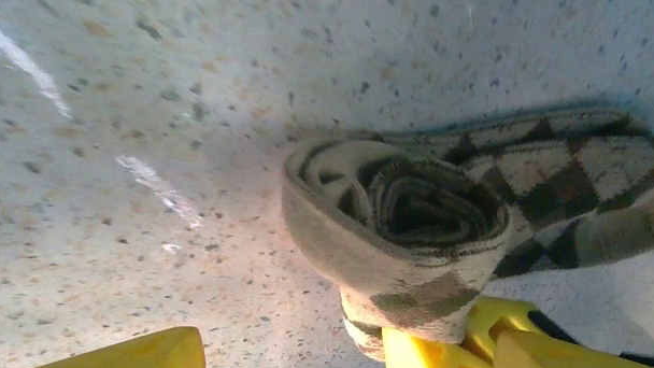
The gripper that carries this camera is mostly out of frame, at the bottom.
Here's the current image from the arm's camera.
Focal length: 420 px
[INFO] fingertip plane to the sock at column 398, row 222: 3.7 centimeters
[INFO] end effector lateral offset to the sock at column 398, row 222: right 1.4 centimeters
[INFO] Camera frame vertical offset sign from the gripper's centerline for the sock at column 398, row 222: up
